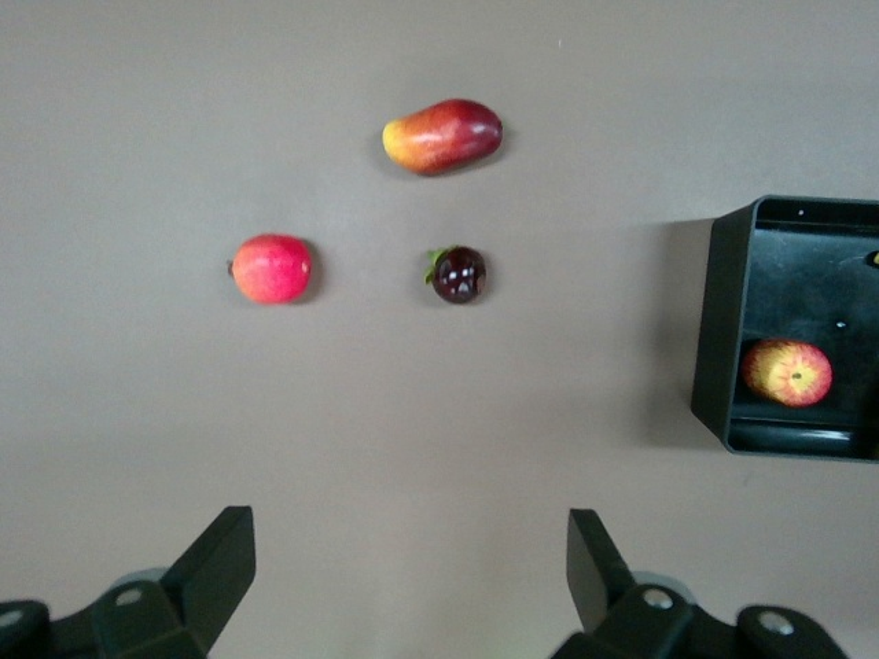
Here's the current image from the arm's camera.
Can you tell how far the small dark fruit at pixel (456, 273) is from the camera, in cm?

54.4 centimeters

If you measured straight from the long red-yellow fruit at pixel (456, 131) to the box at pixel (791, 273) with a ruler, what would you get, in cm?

39.5 centimeters

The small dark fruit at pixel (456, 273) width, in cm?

6.2 centimeters

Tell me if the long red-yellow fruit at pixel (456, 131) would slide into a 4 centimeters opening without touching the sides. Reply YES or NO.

NO

